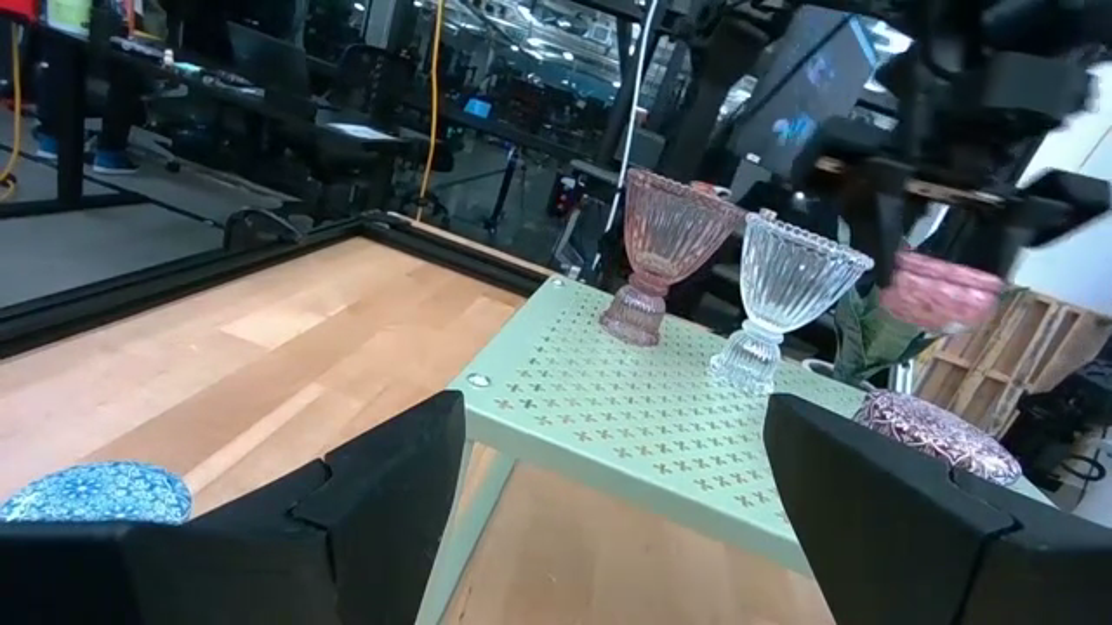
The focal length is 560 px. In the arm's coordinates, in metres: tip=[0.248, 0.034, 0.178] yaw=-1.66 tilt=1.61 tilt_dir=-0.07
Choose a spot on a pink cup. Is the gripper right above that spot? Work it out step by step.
Pink cup: pixel (947, 287)
Going straight down, the gripper lands: below the image
Offset right in the image: about 0.228 m
Offset up in the image: about 0.239 m
Image right, in the arm's axes = (cos(yaw), sin(yaw)) = (cos(-1.66), sin(-1.66)) = (-0.089, -0.996)
Image up, in the arm's axes = (-sin(yaw), cos(yaw)) = (0.996, -0.089)
Move = offset right * image right + offset up * image up = 0.228 * (-0.089, -0.996) + 0.239 * (0.996, -0.089) = (0.218, -0.248) m
New position = tip + move = (0.248, 0.034) + (0.218, -0.248) = (0.466, -0.214) m
Length of the move = sqrt(0.218^2 + (-0.248)^2) = 0.330 m
Lined up (within 0.02 m)? 0.330 >= 0.02, so no
